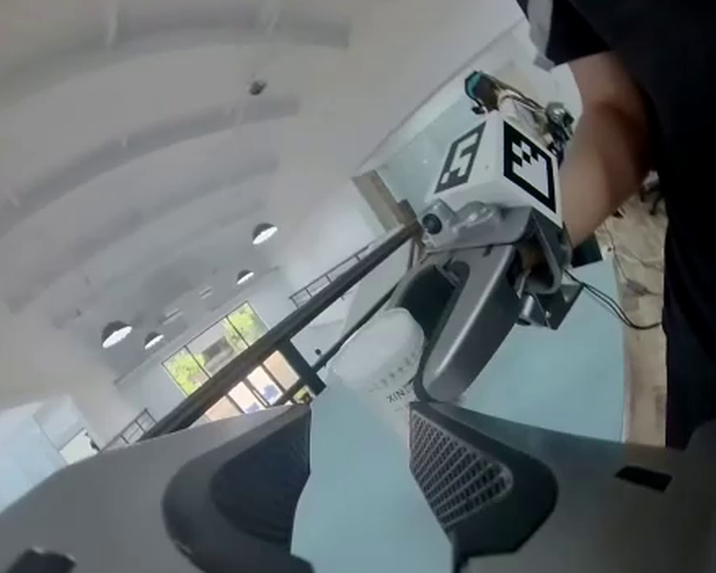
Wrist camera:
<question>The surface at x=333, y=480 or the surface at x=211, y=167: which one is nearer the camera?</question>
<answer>surface at x=333, y=480</answer>
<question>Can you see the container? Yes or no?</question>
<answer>Yes.</answer>
